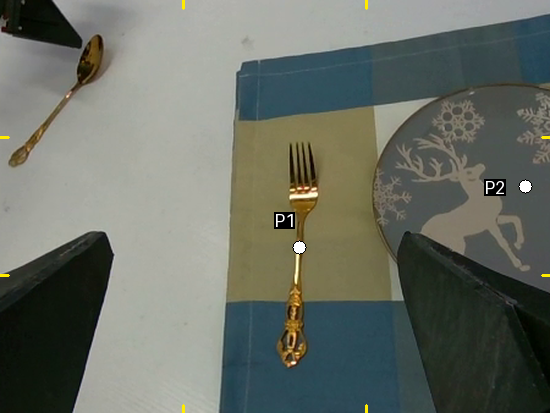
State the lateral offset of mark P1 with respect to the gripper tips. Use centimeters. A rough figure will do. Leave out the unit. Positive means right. +4
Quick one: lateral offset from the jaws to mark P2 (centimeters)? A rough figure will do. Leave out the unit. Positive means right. +23
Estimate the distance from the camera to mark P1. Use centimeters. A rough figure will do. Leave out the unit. 44
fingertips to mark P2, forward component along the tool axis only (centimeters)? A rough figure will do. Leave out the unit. 17
